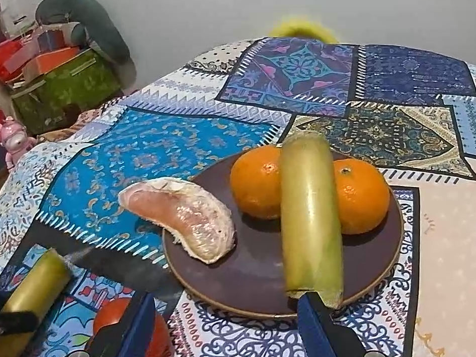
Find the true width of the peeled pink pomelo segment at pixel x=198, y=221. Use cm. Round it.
4 cm.

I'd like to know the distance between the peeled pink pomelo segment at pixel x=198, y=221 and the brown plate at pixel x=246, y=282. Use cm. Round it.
6 cm.

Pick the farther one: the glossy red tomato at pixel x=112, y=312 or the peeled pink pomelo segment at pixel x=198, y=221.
The peeled pink pomelo segment.

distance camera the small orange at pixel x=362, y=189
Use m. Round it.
0.20 m.

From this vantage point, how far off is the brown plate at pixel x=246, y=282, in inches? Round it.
9 in.

